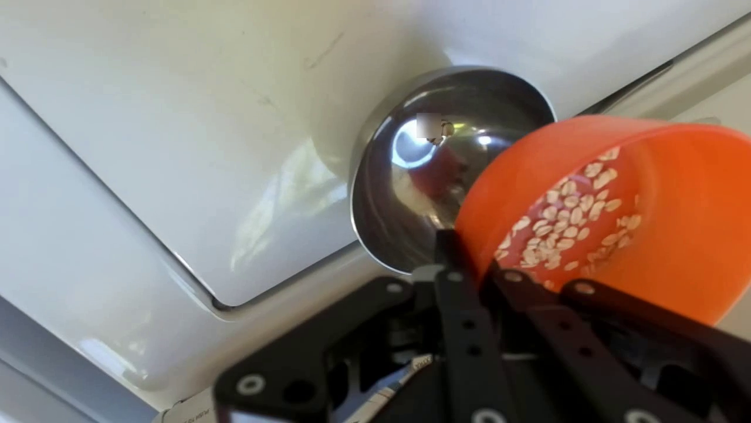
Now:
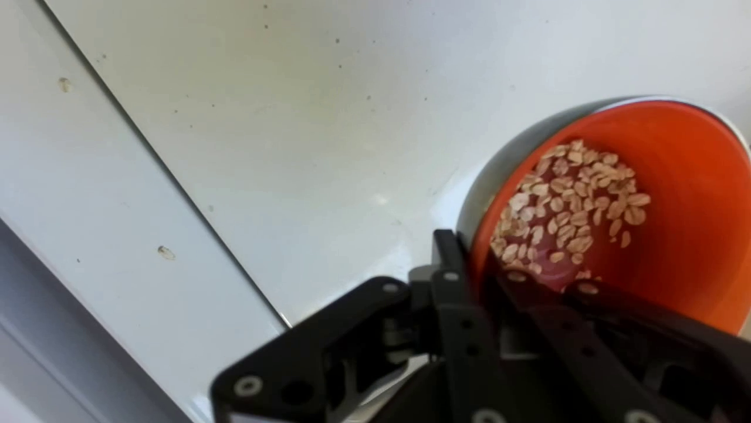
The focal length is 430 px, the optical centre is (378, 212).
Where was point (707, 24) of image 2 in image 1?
out of view
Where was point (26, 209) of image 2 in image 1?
out of view
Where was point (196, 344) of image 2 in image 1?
[19, 233]
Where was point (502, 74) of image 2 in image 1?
out of view
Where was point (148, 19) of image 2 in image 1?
out of view
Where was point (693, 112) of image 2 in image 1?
moved
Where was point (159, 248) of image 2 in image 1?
out of view
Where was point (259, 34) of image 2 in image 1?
out of view
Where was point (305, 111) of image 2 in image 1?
out of view
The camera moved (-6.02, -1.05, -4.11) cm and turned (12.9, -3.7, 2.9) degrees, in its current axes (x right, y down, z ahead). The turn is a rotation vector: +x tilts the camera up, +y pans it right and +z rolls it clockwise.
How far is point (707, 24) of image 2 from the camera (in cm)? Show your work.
In image 1: out of view, so can't triangulate
Estimated depth ≈ 31.3 cm
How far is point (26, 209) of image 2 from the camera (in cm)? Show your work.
In image 1: out of view, so can't triangulate
Estimated depth ≈ 23.6 cm
